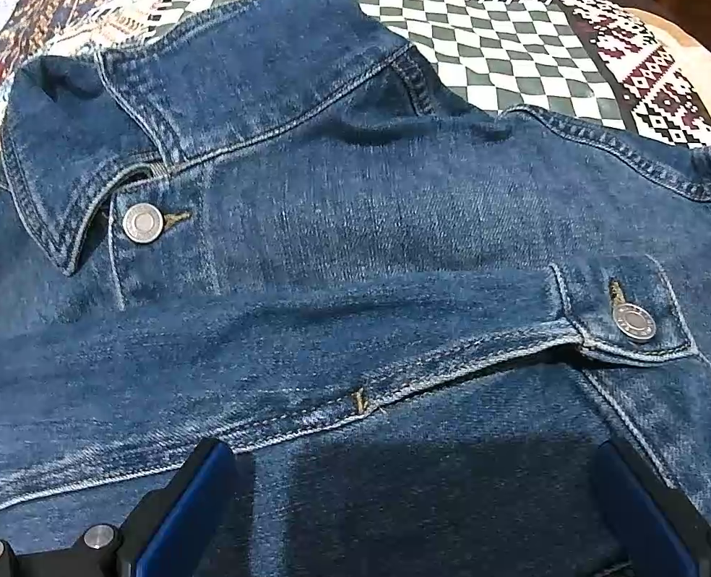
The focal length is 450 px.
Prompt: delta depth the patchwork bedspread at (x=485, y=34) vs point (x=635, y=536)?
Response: 0.170 metres

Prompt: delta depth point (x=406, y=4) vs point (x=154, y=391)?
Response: 0.110 metres

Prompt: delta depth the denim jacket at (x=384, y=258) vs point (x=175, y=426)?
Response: 0.023 metres

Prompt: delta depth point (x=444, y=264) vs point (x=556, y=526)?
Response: 0.057 metres

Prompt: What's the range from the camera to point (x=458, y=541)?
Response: 0.104 metres

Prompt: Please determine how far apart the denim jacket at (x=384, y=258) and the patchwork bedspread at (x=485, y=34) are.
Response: 0.183 metres

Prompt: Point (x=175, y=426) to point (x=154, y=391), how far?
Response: 0.015 metres

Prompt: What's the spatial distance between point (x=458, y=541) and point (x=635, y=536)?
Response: 0.051 metres

